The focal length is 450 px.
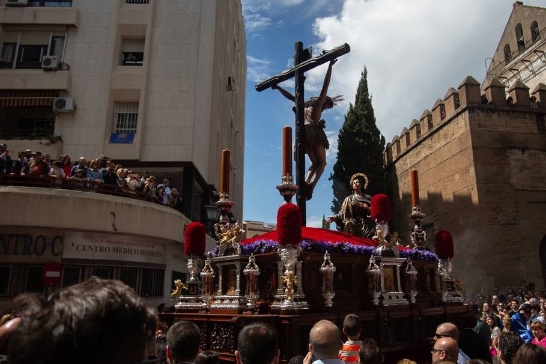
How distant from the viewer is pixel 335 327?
3.86m

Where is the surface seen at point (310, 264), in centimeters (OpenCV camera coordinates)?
(78, 166, 920)

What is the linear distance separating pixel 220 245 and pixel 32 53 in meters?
19.1

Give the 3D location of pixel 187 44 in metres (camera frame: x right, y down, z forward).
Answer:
(-4.28, -6.96, 23.08)

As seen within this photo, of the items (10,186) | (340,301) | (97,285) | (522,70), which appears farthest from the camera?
(522,70)

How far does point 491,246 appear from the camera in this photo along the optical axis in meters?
21.8

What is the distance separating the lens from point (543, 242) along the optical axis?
22.5 metres

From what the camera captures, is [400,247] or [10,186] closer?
[400,247]

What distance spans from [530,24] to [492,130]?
11.4 meters

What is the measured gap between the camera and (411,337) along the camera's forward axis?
32.0 ft

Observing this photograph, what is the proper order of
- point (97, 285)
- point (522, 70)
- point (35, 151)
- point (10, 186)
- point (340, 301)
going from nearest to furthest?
point (97, 285) < point (340, 301) < point (10, 186) < point (35, 151) < point (522, 70)

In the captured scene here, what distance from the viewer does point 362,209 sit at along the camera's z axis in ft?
40.2

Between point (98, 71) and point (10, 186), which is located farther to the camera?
point (98, 71)

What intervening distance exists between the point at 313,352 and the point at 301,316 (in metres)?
3.90

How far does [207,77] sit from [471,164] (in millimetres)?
14715

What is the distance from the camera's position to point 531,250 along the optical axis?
21.9m

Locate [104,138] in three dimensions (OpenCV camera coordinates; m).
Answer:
(-7.97, -2.10, 22.41)

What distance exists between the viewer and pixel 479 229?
22.0 meters

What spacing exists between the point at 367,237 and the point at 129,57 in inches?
687

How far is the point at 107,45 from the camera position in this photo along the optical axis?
919 inches

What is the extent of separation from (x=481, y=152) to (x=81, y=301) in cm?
2416

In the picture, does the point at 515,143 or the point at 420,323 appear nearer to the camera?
the point at 420,323

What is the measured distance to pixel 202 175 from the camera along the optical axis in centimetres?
2404
